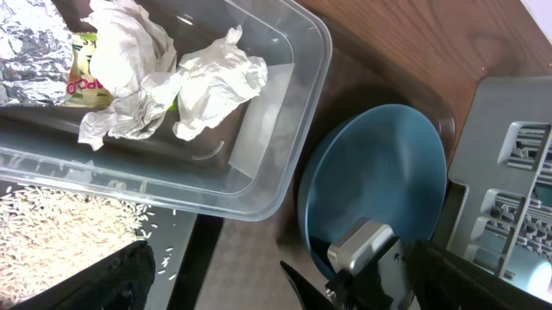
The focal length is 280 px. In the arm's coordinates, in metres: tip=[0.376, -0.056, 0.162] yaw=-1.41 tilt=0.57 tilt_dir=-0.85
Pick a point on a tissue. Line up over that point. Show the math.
Tissue: at (216, 82)
Going straight down, the gripper lands at: (204, 185)
Gap right in the image ≈ 0.013 m
Gap up in the image ≈ 0.066 m
Image right, in the arm's axes = (cos(yaw), sin(yaw)) = (cos(-1.41), sin(-1.41)) = (0.160, -0.987)
Image up, in the arm's axes = (-sin(yaw), cos(yaw)) = (0.987, 0.160)
Move = gap right * image right + gap up * image up = 0.013 * (0.160, -0.987) + 0.066 * (0.987, 0.160) = (0.067, -0.002) m
New position = tip + move = (0.376, -0.056) + (0.067, -0.002) = (0.443, -0.058) m
Distance to move = sqrt(0.067^2 + (-0.002)^2) = 0.067 m
Already lined up (within 0.02 m)? 0.067 >= 0.02, so no
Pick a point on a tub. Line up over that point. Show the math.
Tub: at (315, 52)
Going straight down, the gripper lands at: (204, 185)
Gap right in the image ≈ 0.070 m
Gap up in the image ≈ 0.085 m
Image right, in the arm's axes = (cos(yaw), sin(yaw)) = (cos(-1.41), sin(-1.41)) = (0.160, -0.987)
Image up, in the arm's axes = (-sin(yaw), cos(yaw)) = (0.987, 0.160)
Move = gap right * image right + gap up * image up = 0.070 * (0.160, -0.987) + 0.085 * (0.987, 0.160) = (0.095, -0.055) m
New position = tip + move = (0.376, -0.056) + (0.095, -0.055) = (0.471, -0.111) m
Distance to move = sqrt(0.095^2 + (-0.055)^2) = 0.110 m
Already lined up (within 0.02 m)? 0.110 >= 0.02, so no
